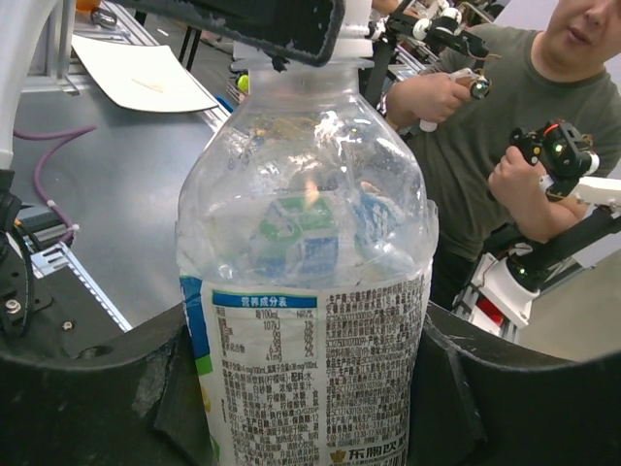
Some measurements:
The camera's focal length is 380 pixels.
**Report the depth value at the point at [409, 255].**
8.7 cm

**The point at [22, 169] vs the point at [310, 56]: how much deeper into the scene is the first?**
43.0 cm

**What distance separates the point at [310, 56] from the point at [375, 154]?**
2.6 cm

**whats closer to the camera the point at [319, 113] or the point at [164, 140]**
The point at [319, 113]

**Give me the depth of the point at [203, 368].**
9.0 cm

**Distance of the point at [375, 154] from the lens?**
8.9 cm

